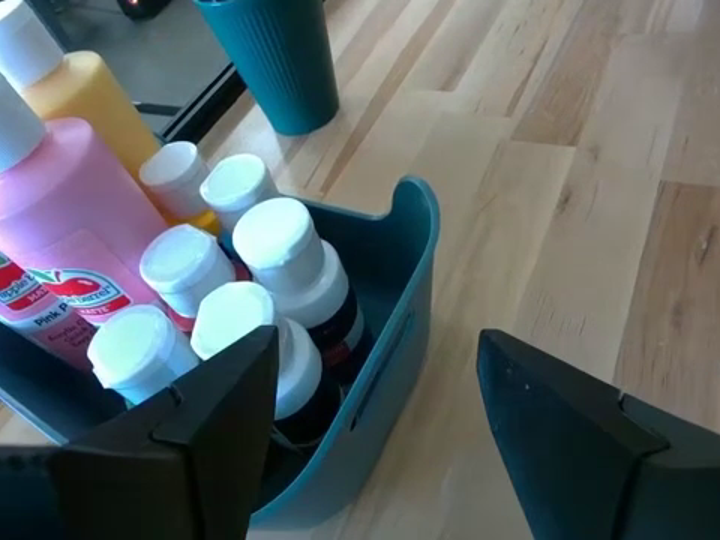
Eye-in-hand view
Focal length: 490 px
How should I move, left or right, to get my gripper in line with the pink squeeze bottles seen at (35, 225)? left
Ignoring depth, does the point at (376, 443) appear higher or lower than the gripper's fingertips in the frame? lower
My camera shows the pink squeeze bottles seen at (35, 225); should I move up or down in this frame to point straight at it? up
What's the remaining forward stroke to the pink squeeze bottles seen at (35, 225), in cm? ~4.7 centimeters
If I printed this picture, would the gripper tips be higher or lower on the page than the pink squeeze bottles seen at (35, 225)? lower
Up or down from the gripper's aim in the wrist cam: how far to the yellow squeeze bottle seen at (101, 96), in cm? up 5.6 centimeters
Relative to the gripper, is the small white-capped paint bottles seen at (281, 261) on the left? yes
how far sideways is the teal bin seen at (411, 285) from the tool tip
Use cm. right 1.4 centimeters
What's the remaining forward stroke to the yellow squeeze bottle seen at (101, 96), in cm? ~10.7 centimeters
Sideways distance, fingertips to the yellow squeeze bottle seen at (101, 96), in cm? left 10.4 centimeters
